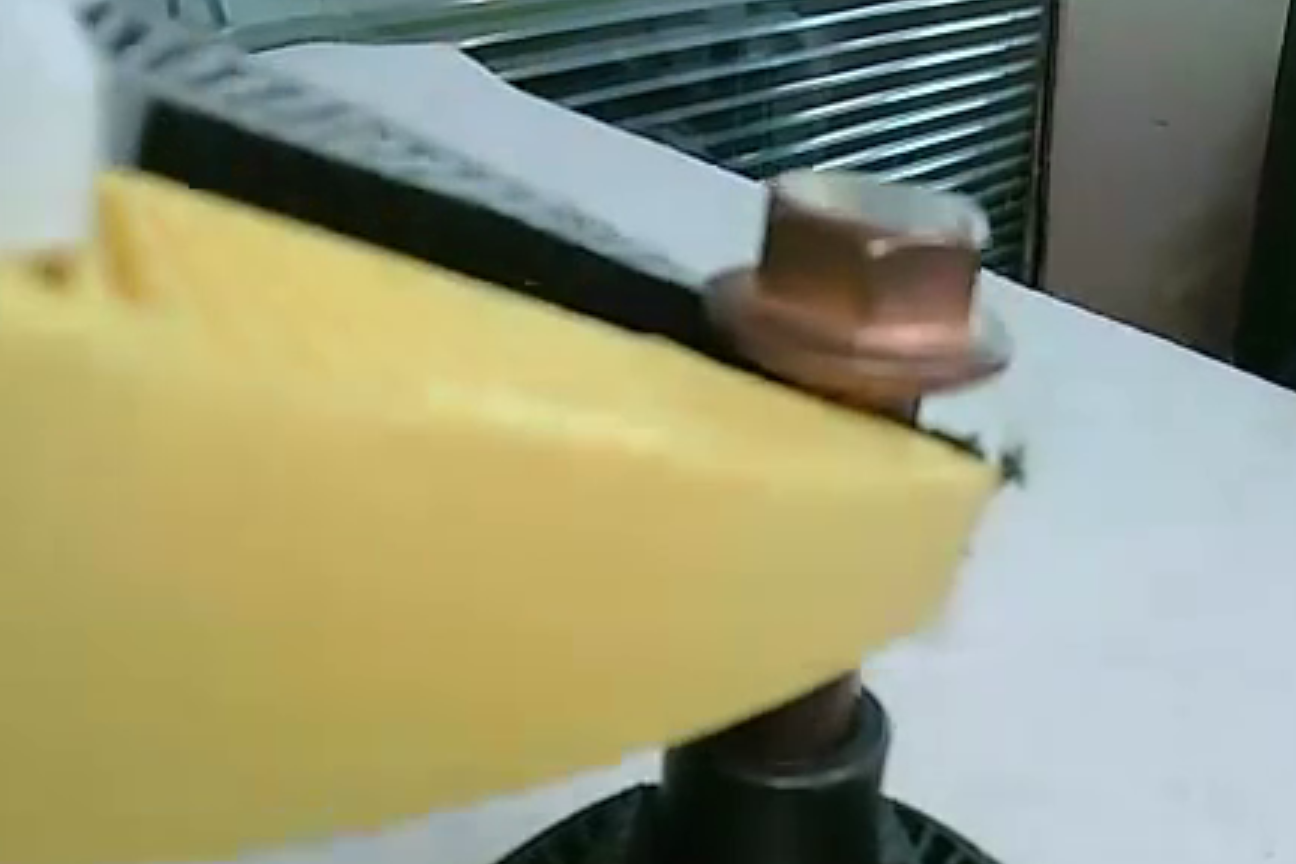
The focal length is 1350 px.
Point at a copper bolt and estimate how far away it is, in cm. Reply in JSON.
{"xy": [856, 307], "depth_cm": 9.8}
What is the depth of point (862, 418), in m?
0.102
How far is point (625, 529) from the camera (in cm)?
7.6
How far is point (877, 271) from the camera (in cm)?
9.7
